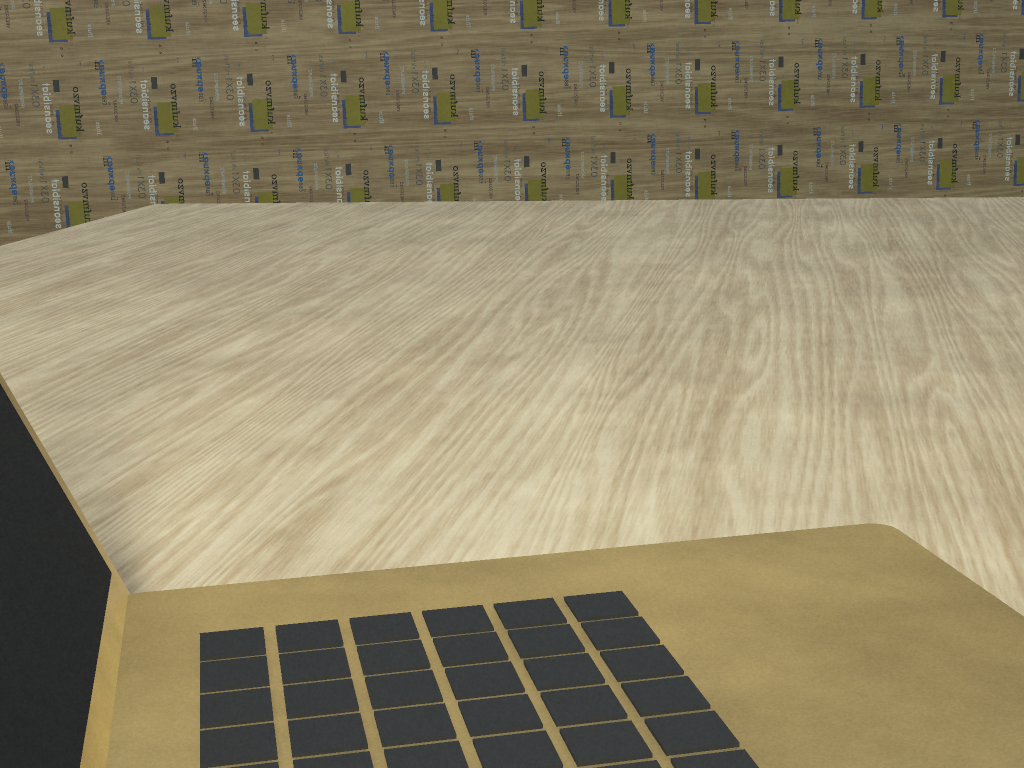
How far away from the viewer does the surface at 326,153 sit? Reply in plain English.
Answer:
The image puts the surface at 326,153 at a depth of 311.5 cm.
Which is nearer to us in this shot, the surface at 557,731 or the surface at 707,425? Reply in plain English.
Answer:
Comparing the surface at 557,731 with the surface at 707,425, the nearer to the camera is the surface at 557,731.
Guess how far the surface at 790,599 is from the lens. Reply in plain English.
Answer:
The image puts the surface at 790,599 at a depth of 39.7 cm.
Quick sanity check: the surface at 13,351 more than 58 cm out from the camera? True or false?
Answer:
True.
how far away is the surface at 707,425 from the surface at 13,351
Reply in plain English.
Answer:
The distance separating the surface at 13,351 and the surface at 707,425 is roughly 40.1 cm.
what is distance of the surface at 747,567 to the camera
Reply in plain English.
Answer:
Relative to the camera, the surface at 747,567 sits at a depth of 42.1 cm.
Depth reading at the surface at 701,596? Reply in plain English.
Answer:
The surface at 701,596 appears at a camera distance of 40.1 cm.
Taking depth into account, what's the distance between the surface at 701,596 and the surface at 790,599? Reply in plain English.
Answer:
Straight-line distance, the surface at 701,596 to the surface at 790,599: 2.3 cm.
